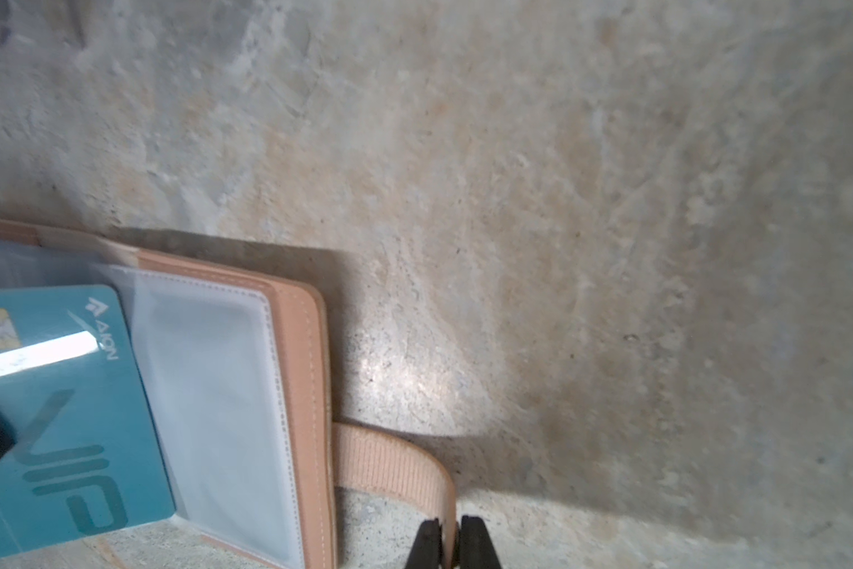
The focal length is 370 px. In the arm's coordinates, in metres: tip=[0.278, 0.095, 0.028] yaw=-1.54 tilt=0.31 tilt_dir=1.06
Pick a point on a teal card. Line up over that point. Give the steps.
Teal card: at (32, 350)
Spot straight below the gripper: (461, 493)
Error right in the image: about -0.126 m
Error up in the image: about 0.038 m
Image right, in the arm's axes = (cos(yaw), sin(yaw)) = (cos(-1.54), sin(-1.54)) = (0.031, -1.000)
Image up, in the arm's axes = (-sin(yaw), cos(yaw)) = (1.000, 0.031)
Move = error right * image right + error up * image up = -0.126 * (0.031, -1.000) + 0.038 * (1.000, 0.031) = (0.034, 0.127) m
Goal = tip + move = (0.278, 0.095) + (0.034, 0.127) = (0.312, 0.222) m
Distance to move = sqrt(0.034^2 + 0.127^2) = 0.131 m
Lined up to begin with (within 0.02 m)? 0.131 >= 0.02, so no
